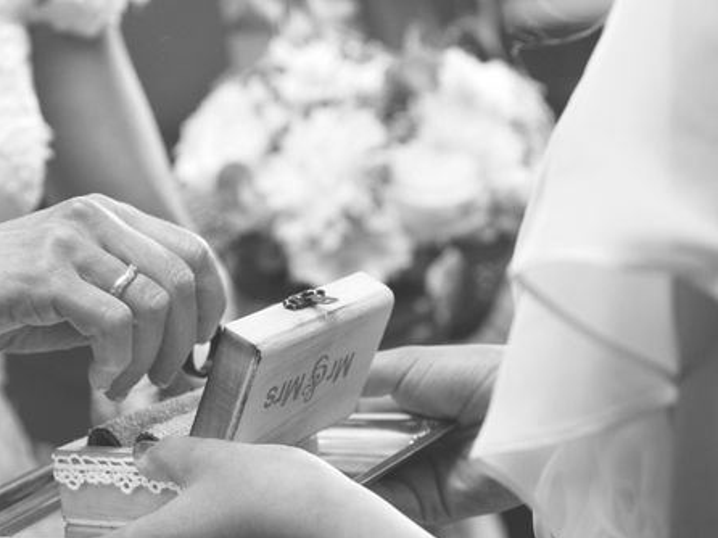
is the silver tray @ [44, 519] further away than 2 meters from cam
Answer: no
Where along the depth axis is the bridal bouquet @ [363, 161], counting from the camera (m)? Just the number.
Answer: 1.532
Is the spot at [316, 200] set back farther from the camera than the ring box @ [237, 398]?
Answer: yes
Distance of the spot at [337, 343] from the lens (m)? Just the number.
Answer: 0.867
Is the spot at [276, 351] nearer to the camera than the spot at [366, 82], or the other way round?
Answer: spot at [276, 351]
